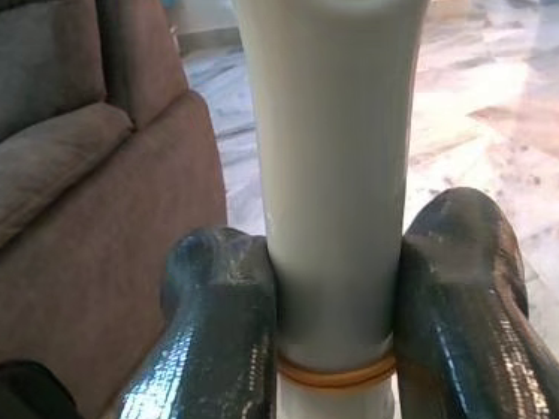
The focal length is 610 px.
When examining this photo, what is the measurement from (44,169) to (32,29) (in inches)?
9.11

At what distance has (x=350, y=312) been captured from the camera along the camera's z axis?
0.294 ft

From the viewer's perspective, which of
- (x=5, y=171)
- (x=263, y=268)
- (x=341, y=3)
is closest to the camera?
(x=341, y=3)

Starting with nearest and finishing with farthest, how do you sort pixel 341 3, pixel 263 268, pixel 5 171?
pixel 341 3
pixel 263 268
pixel 5 171

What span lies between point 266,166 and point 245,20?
0.070ft

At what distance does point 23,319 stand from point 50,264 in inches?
3.36

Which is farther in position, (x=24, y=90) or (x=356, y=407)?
(x=24, y=90)

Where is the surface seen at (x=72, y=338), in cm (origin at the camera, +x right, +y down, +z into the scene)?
(-31.5, 19.7, 92.6)

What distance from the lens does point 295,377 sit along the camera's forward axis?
0.095 metres

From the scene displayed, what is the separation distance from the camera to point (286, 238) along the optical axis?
0.088m

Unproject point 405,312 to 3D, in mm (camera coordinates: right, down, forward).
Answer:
(18, 15, 87)

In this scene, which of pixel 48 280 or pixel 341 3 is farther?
pixel 48 280

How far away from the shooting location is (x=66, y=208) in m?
0.911

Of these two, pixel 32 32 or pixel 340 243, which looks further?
pixel 32 32

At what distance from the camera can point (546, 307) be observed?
3.644 feet

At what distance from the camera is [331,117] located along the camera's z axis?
0.074 metres

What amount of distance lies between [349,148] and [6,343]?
88.0cm

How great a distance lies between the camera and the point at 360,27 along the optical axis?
0.218ft

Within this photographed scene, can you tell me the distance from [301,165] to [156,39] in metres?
1.088

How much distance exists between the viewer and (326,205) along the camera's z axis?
0.268 ft

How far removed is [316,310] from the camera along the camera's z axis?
0.089 meters

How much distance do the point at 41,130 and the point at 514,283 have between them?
94.6 cm

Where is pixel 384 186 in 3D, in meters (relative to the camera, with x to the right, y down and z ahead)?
(0.015, -0.003, 0.085)
